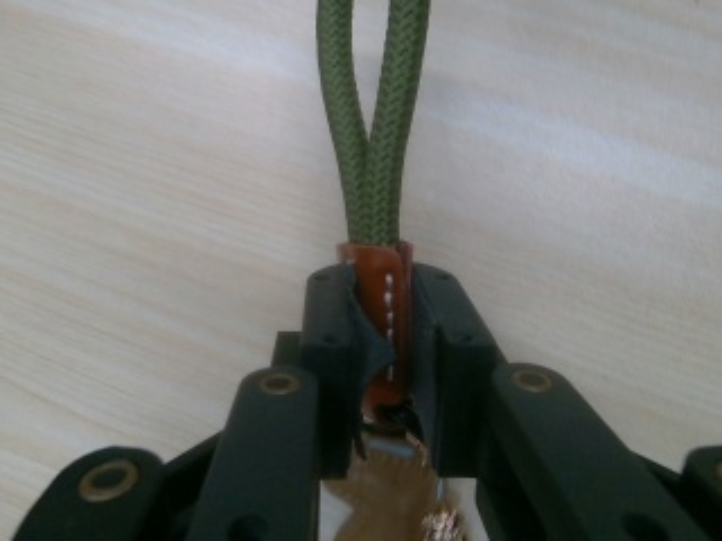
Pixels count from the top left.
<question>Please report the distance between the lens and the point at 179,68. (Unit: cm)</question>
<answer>14.5</answer>
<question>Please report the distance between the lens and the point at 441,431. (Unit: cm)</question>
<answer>7.9</answer>
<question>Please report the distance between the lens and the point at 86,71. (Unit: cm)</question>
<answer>14.8</answer>
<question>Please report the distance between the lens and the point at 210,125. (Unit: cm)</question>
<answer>14.4</answer>
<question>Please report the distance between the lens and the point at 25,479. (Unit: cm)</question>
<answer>15.6</answer>
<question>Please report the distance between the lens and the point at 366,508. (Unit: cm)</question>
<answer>11.6</answer>
